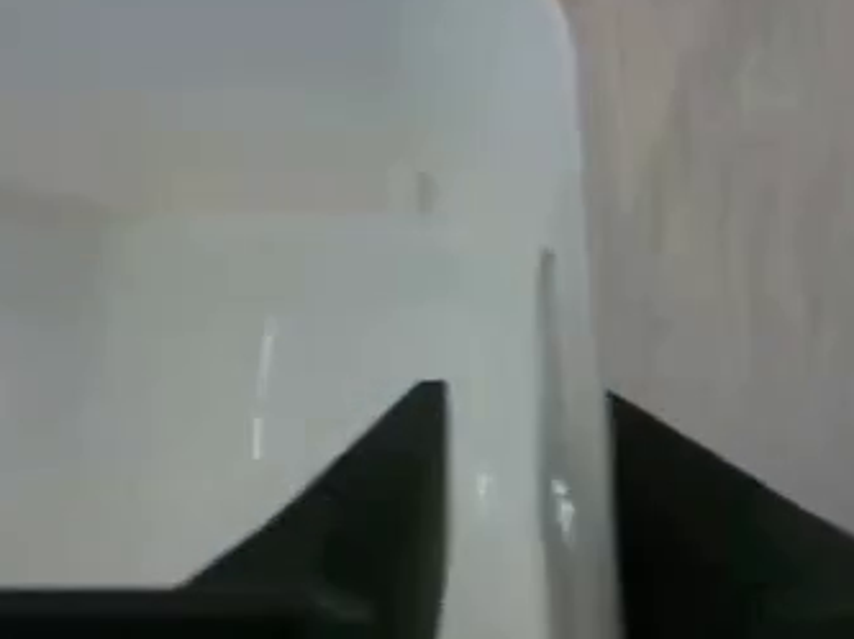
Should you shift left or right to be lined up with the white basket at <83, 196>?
That's left.
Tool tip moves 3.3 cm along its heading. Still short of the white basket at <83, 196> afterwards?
yes
